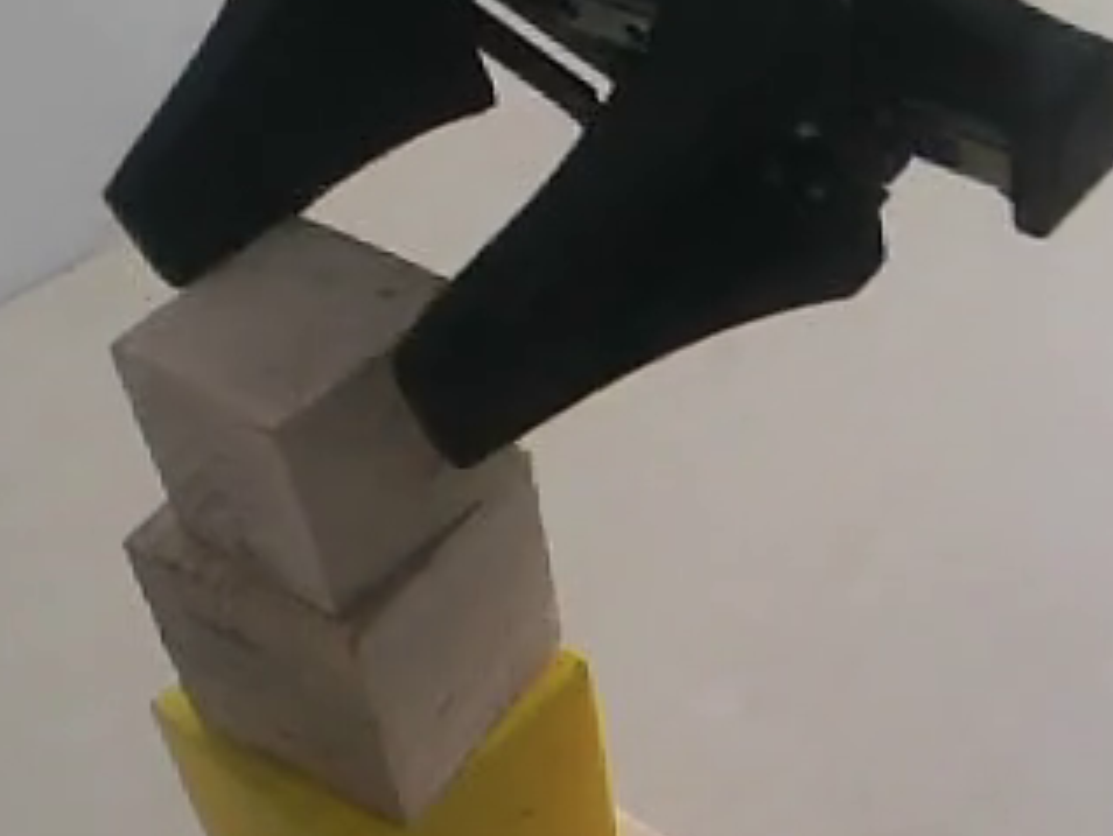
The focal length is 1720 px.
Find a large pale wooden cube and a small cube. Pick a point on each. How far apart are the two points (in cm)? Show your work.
Large pale wooden cube: at (299, 463), depth ≈ 25.0 cm
Small cube: at (376, 697), depth ≈ 27.6 cm
Offset in the image plane ≈ 3.7 cm
Depth offset = 27.6 - 25.0 = 2.6 cm
Total distance = sqrt(offset in the image plane^2 + depth offset^2) = sqrt(3.7^2 + 2.6^2) = 4.5 cm
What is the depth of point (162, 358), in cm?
25.8
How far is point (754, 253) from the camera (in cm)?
22.9
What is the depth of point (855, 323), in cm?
62.6
